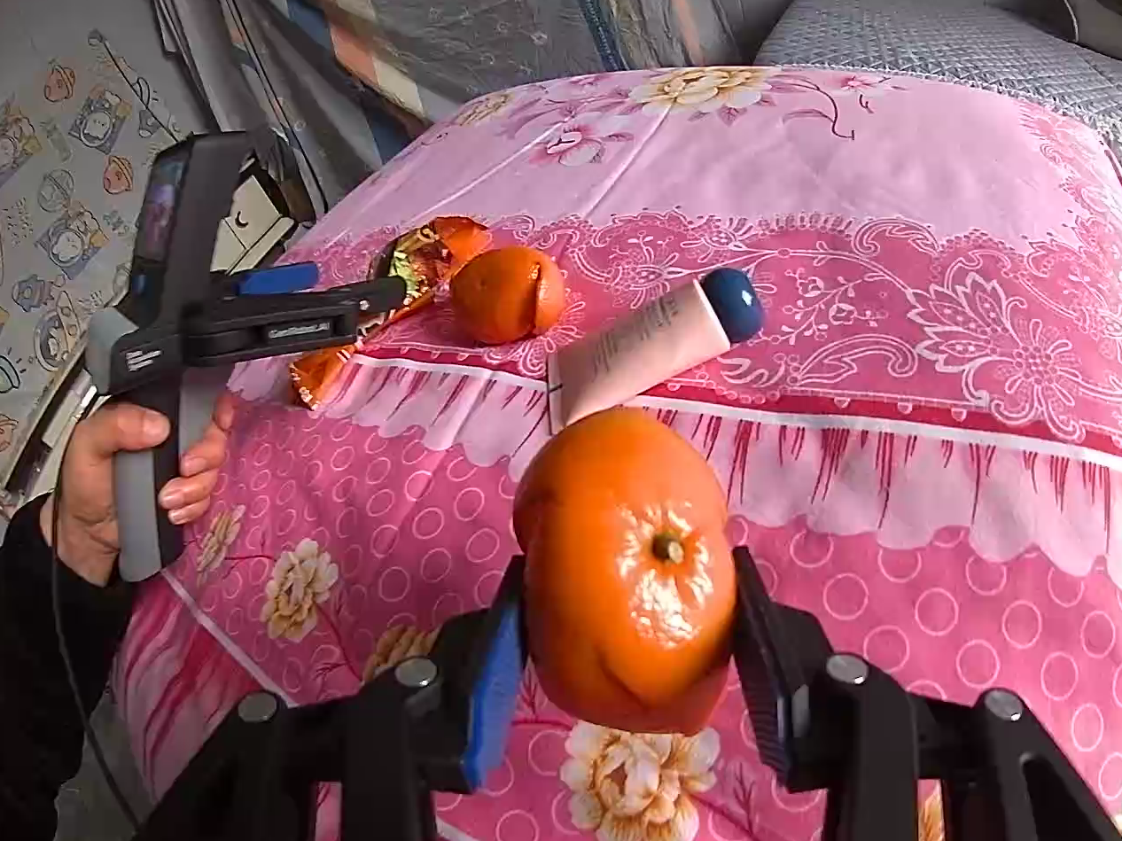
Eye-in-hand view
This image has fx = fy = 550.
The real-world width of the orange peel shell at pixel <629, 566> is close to 4 cm.
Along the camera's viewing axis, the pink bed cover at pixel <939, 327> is 20 cm out.
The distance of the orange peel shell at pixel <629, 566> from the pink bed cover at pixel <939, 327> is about 18 cm.
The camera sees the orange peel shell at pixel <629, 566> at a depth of 9 cm.
